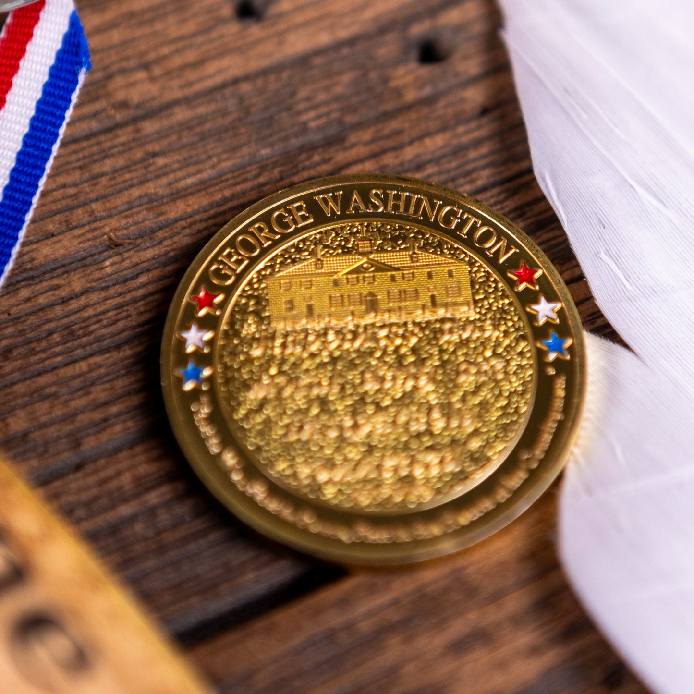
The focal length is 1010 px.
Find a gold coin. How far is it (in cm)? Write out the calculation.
Pixel: (373, 369)
Opposite edges: (165, 341), (581, 394)
Span in pixels = sqrt((581 - 165)^2 + (394 - 341)^2) = 419 px
Actual span: about 4.1 cm
Distance = focal length * actual span / span in pixels = 1010 * 4.1 / 419 = 9.9 cm
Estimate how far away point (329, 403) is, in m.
0.097
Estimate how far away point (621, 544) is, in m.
0.098
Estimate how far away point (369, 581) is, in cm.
9.5
